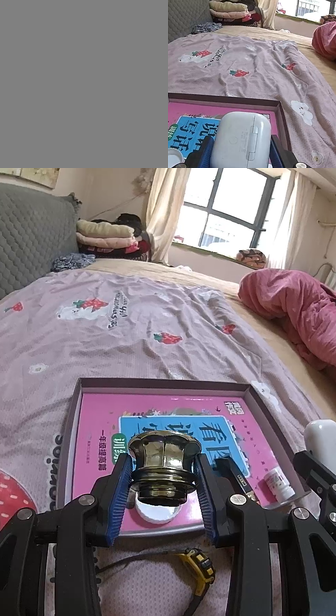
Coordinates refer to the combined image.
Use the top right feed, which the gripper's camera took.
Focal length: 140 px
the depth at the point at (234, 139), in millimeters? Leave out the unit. 97
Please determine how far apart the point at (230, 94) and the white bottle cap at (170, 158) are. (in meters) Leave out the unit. 0.249
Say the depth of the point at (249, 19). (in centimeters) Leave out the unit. 181.4
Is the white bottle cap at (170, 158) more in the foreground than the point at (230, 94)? yes
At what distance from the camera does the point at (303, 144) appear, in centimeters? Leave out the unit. 26.6
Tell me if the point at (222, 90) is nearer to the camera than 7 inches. no
